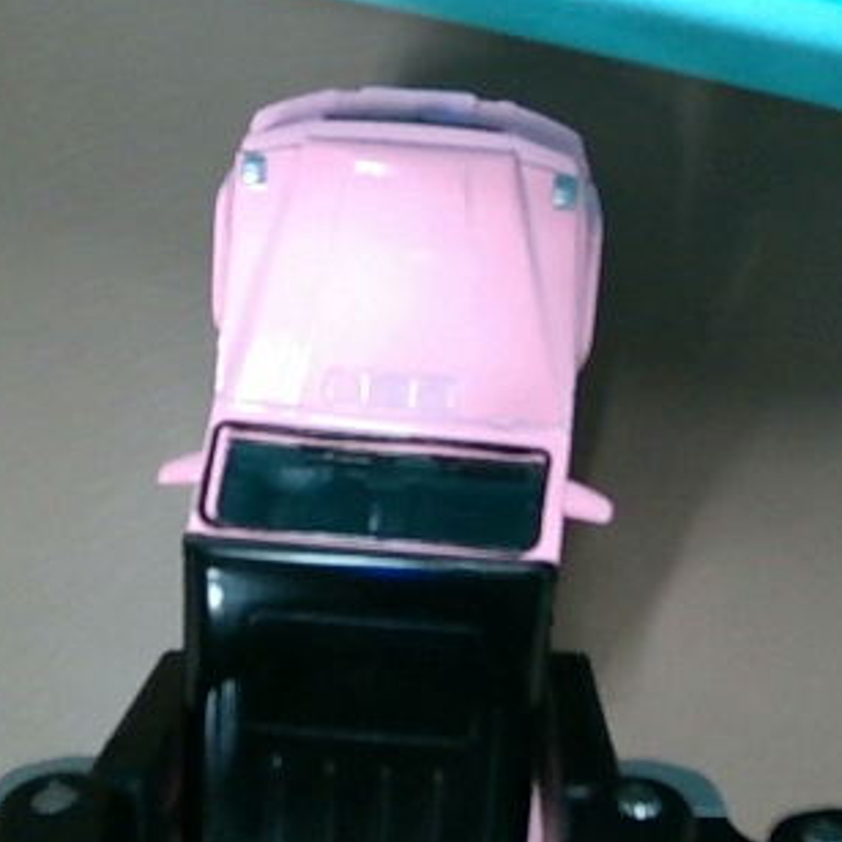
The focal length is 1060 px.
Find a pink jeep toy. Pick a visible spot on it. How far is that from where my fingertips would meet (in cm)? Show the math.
Where the fingertips would meet: at (379, 709), depth ≈ 16.4 cm
Pink jeep toy: at (408, 236), depth ≈ 14.1 cm
Ahead = object depth - fingertip depth = 14.1 - 16.4 = -2.3 cm
Right of the fingertips ≈ 0.5 cm
Down from the fingertips ≈ -7.1 cm
Straight-line distance = √(ahead² + right² + down²) = √((-2.3)² + 0.5² + (-7.1)²) = 7.5 cm
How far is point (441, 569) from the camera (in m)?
0.132
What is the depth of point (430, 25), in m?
0.186
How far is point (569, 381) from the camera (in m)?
0.143
